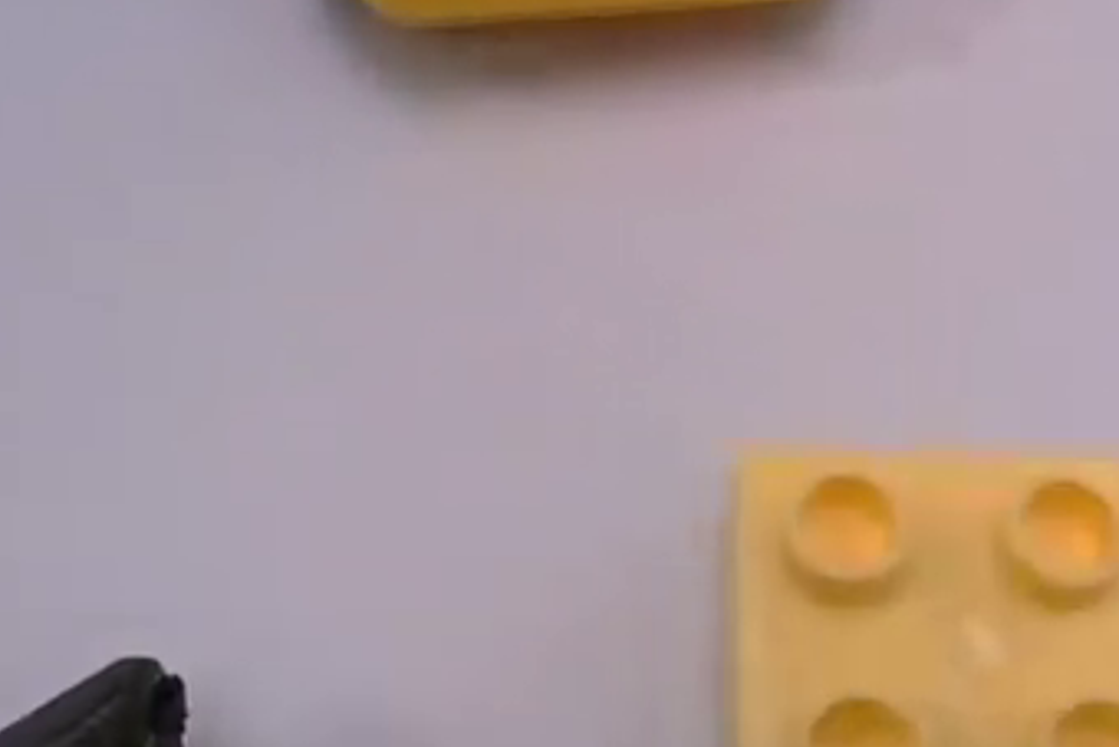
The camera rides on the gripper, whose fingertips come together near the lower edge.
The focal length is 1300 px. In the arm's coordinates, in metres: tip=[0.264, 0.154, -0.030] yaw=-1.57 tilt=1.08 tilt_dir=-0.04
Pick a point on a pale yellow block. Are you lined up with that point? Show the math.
Pale yellow block: at (985, 738)
Where the gripper would land if lowered straight down: (717, 728)
Error right in the picture ≈ 0.018 m
Error up in the picture ≈ -0.002 m
Picture right, in the arm's axes = (cos(yaw), sin(yaw)) = (cos(-1.57), sin(-1.57)) = (0.001, -1.000)
Picture up, in the arm's axes = (-sin(yaw), cos(yaw)) = (1.000, 0.001)
Move = error right · picture right + error up · picture up = 0.018 · (0.001, -1.000) + (-0.002) · (1.000, 0.001) = (-0.002, -0.018) m
New position = tip + move = (0.264, 0.154) + (-0.002, -0.018) = (0.262, 0.136) m
Length of the move = √((-0.002)² + (-0.018)²) = 0.018 m
Lined up (within 0.02 m)? 0.018 < 0.02, so yes
